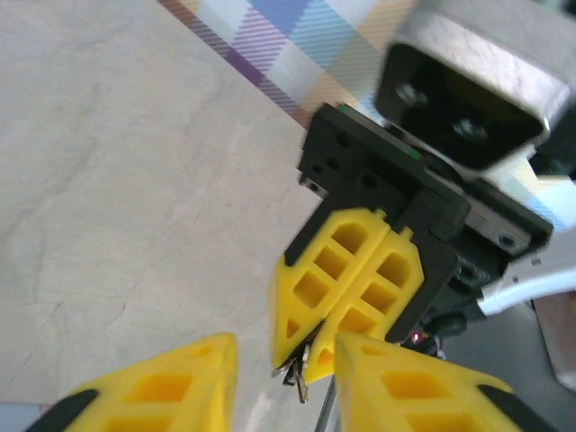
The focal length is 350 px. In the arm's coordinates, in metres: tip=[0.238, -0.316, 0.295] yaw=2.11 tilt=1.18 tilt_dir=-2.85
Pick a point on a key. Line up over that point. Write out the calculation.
Key: pixel (298, 376)
Where the gripper would land: below the picture
Error right in the picture ≈ 0.019 m
Error up in the picture ≈ 0.000 m
Picture right, in the arm's axes = (cos(yaw), sin(yaw)) = (cos(2.11), sin(2.11)) = (-0.513, 0.858)
Picture up, in the arm's axes = (-sin(yaw), cos(yaw)) = (-0.858, -0.513)
Move = error right × picture right + error up × picture up = 0.019 × (-0.513, 0.858) + 0.000 × (-0.858, -0.513) = (-0.010, 0.016) m
Goal = tip + move = (0.238, -0.316) + (-0.010, 0.016) = (0.228, -0.300) m
Length of the move = √((-0.010)² + 0.016²) = 0.019 m
Already lined up (within 0.02 m)? 0.019 < 0.02, so yes
